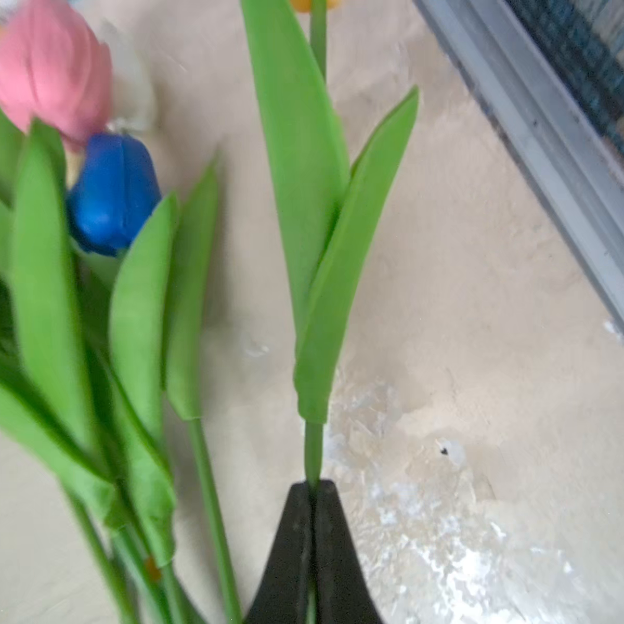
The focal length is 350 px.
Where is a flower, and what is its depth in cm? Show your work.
Position in the image: (48, 76)
Edge pixels: (13, 122), (93, 33)
Apparent span = √((93 - 13)² + (122 - 33)²) = 120 px
Actual span ≈ 4.3 cm
Depth = focal length · actual span / apparent span = 350 · 4.3 / 120 = 12.5 cm
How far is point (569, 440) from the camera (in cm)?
13.2
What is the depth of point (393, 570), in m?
0.137
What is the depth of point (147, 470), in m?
0.122
